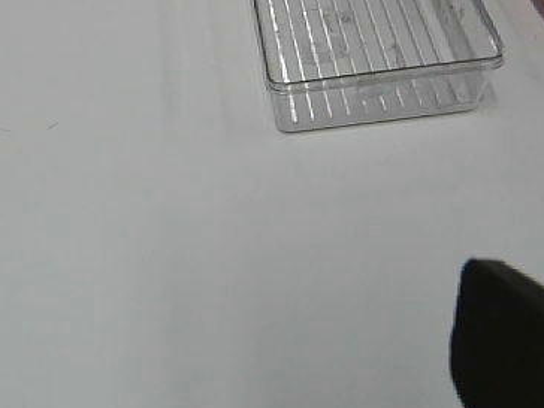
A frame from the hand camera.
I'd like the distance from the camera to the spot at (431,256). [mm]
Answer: Roughly 405 millimeters from the viewpoint.
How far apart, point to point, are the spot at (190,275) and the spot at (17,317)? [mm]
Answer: I'd say 94 millimeters.
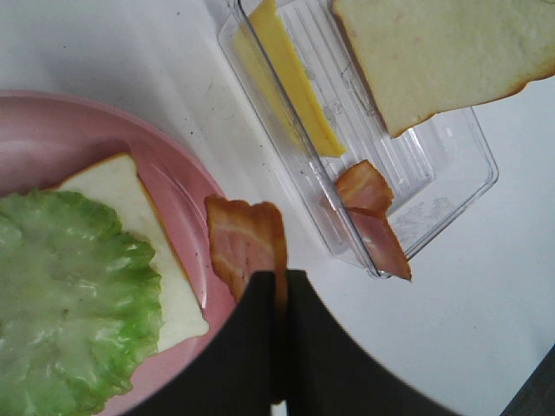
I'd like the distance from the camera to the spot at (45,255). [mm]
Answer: Roughly 201 millimeters from the viewpoint.
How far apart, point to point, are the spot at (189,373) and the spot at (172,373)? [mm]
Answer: I'd say 192 millimeters.
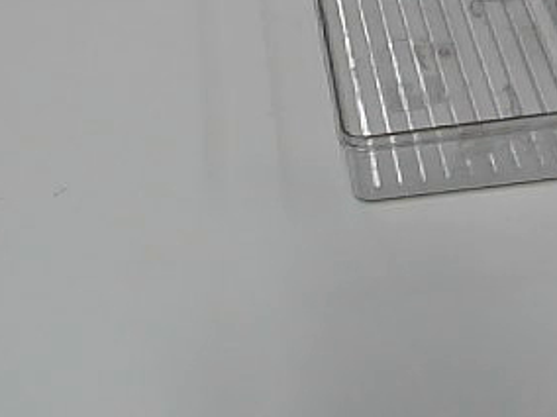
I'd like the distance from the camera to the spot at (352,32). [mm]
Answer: Roughly 528 millimeters from the viewpoint.
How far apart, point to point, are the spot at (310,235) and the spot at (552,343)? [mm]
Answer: I'd say 113 millimeters.
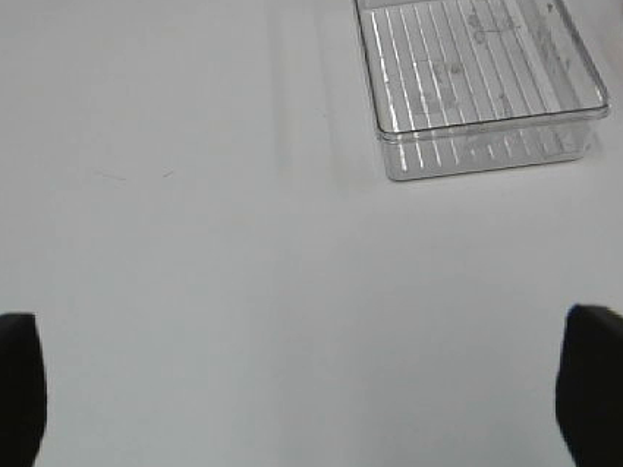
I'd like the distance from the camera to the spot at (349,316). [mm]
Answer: Roughly 399 millimeters from the viewpoint.
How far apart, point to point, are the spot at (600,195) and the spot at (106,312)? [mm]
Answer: I'd say 295 millimeters.
